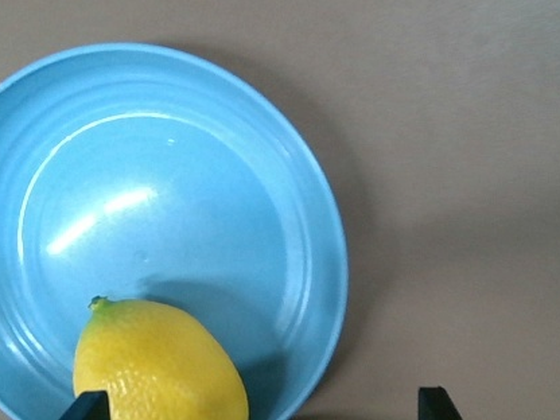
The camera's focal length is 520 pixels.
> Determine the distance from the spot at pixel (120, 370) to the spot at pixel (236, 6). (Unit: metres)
0.163 metres.
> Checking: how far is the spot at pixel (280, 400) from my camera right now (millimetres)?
240 millimetres.
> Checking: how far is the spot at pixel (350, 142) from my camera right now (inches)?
9.3 inches.
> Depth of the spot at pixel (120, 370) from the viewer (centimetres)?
20.7 centimetres.
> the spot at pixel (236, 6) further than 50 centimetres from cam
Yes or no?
No.
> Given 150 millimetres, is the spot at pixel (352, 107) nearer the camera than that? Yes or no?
No.
